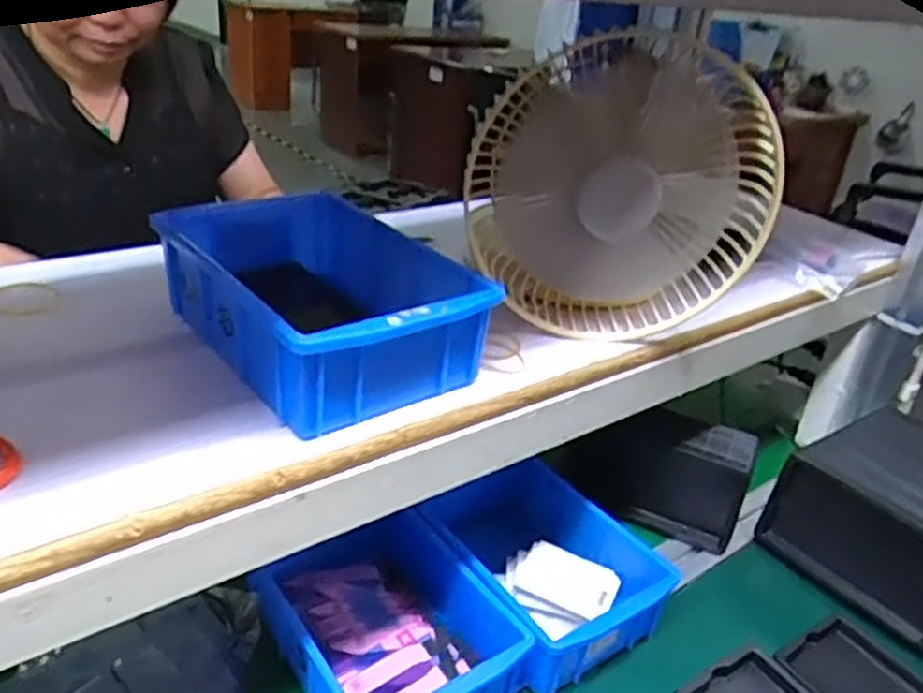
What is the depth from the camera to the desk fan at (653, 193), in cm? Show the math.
Edges: (463, 183), (783, 183)
Actual span parallel to the image plane: about 21.7 cm
Span in pixels = 783 - 463 = 320 px
Focal length: about 740 px
Distance from the camera = focal length * actual span / span in pixels = 740 * 21.7 / 320 = 50.2 cm
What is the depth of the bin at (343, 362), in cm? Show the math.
Edges: (151, 216), (465, 387)
Actual span parallel to the image plane: about 21.8 cm
Span in pixels = sqrt((465 - 151)^2 + (387 - 216)^2) = 358 px
Distance from the camera = focal length * actual span / span in pixels = 740 * 21.8 / 358 = 45.1 cm
